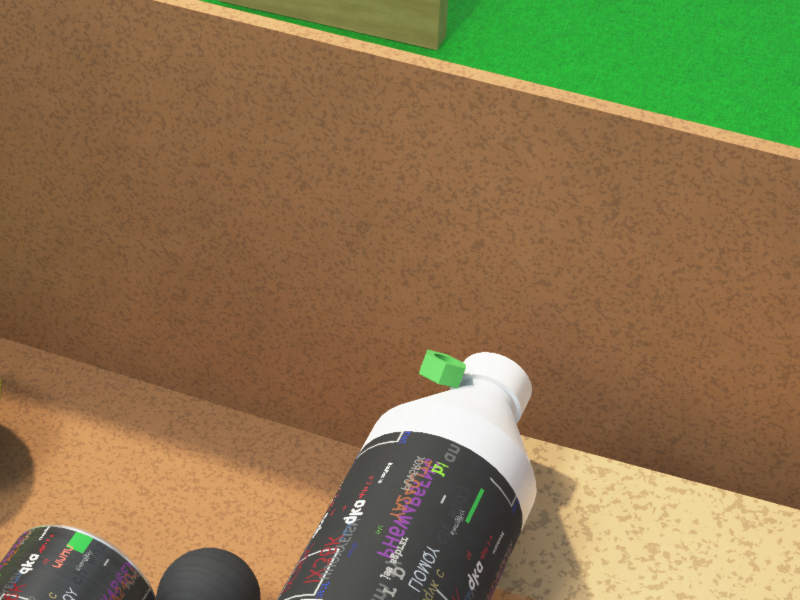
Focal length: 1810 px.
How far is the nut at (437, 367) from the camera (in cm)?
70.6
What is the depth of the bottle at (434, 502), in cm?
66.4
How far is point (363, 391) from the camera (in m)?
0.816
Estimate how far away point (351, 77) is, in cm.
70.8
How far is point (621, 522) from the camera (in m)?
0.710
